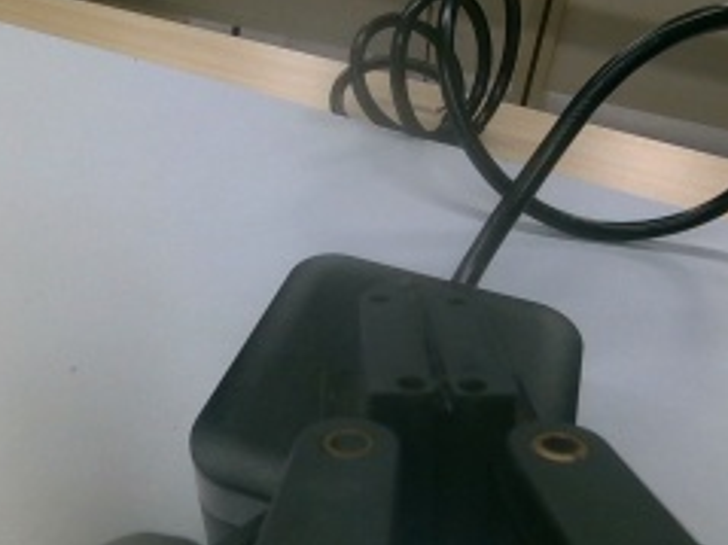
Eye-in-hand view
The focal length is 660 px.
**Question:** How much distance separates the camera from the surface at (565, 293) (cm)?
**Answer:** About 22.6 cm.

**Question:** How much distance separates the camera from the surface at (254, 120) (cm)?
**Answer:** About 30.6 cm.

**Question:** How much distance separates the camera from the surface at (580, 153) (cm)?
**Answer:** About 33.0 cm.

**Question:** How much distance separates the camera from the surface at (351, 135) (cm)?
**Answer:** About 30.3 cm.

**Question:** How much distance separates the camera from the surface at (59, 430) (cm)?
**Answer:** About 16.8 cm.

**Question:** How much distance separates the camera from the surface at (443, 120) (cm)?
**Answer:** About 32.4 cm.

